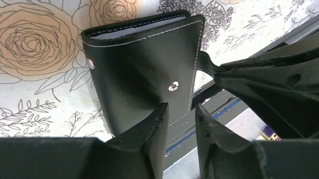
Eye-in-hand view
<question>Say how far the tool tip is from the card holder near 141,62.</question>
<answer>2 in</answer>
